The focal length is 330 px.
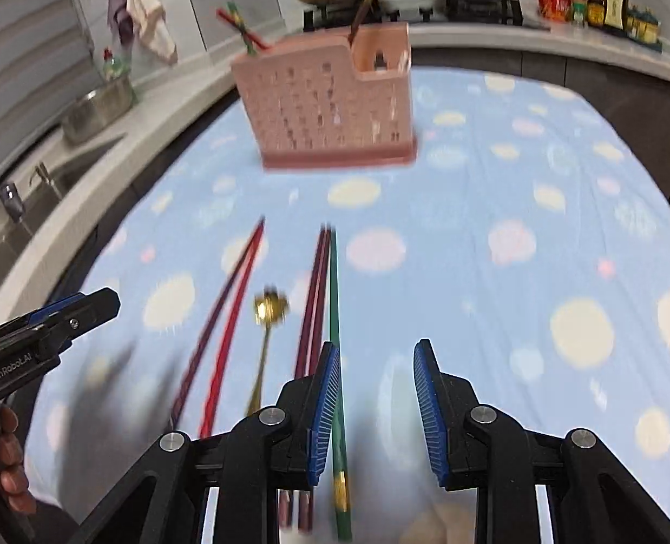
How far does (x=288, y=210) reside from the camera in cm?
32.8

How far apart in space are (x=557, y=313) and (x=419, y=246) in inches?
4.70

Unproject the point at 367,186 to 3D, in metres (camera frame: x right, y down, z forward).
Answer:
(0.032, -0.085, 0.325)

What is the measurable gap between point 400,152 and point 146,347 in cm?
31.2

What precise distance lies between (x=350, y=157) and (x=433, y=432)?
0.317 meters

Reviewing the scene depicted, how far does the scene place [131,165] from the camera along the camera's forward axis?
0.444 meters

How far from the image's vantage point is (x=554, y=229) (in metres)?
0.241

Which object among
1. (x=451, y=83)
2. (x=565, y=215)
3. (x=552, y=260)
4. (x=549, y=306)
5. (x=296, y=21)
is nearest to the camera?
(x=549, y=306)

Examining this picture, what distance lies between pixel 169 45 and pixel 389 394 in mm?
1020

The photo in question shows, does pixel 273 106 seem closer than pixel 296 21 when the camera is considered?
Yes

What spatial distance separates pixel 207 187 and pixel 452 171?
29.2 centimetres

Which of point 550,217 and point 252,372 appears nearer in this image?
point 252,372

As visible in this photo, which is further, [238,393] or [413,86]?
[413,86]

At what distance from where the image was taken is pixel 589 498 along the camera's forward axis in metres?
0.040

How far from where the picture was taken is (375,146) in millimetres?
333

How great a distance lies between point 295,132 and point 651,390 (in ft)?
1.302

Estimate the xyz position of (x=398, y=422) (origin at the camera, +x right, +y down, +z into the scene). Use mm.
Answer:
(35, 87, 178)

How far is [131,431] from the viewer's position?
205 mm

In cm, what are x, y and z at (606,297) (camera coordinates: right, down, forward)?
(20.0, 2.0, 18.9)

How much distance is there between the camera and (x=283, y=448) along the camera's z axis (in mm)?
72

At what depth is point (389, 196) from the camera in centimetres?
30.9

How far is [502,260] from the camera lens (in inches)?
9.16

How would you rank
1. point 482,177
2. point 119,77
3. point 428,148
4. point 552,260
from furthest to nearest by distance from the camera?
point 119,77 → point 428,148 → point 482,177 → point 552,260
